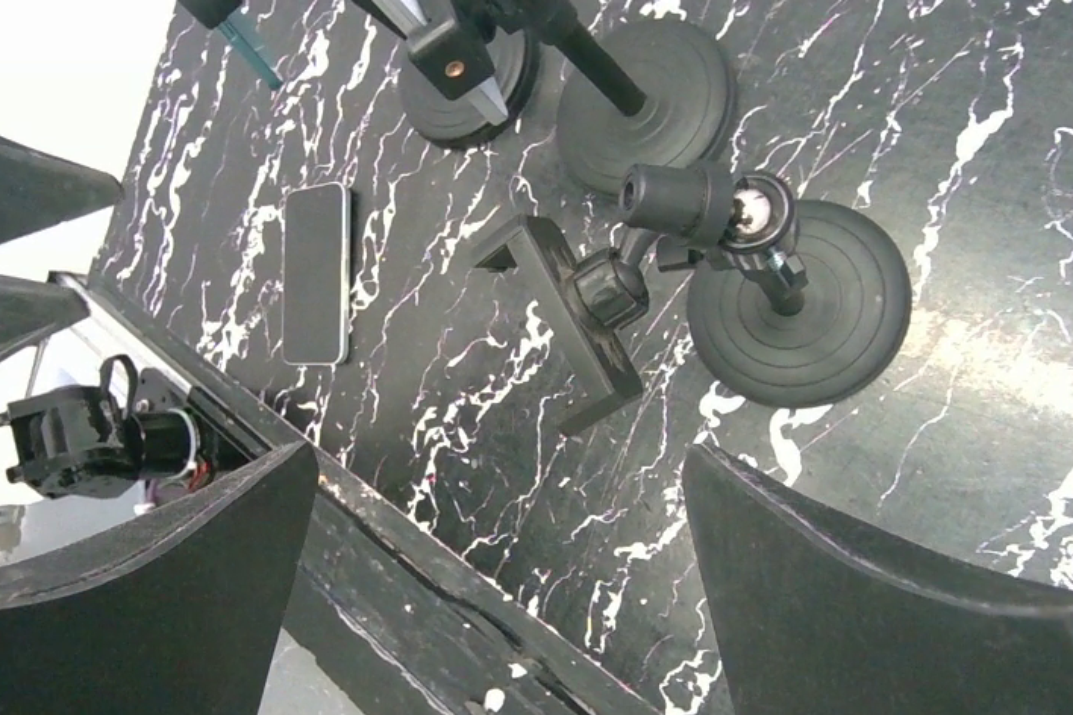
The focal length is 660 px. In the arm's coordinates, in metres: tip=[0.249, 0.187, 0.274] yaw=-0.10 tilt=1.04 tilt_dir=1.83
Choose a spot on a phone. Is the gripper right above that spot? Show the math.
Phone: pixel (314, 287)
Going straight down, the gripper lands at: (739, 438)
Gap right in the image ~ -0.333 m
Gap up in the image ~ 0.118 m
Image right, in the arm's axes = (cos(yaw), sin(yaw)) = (cos(-0.10), sin(-0.10)) = (0.995, -0.100)
Image up, in the arm's axes = (-sin(yaw), cos(yaw)) = (0.100, 0.995)
Move = gap right * image right + gap up * image up = -0.333 * (0.995, -0.100) + 0.118 * (0.100, 0.995) = (-0.320, 0.151) m
Target = tip + move = (0.249, 0.187) + (-0.320, 0.151) = (-0.071, 0.338) m
Length of the move = sqrt((-0.320)**2 + 0.151**2) = 0.354 m
Lined up (within 0.02 m)? 0.354 >= 0.02, so no
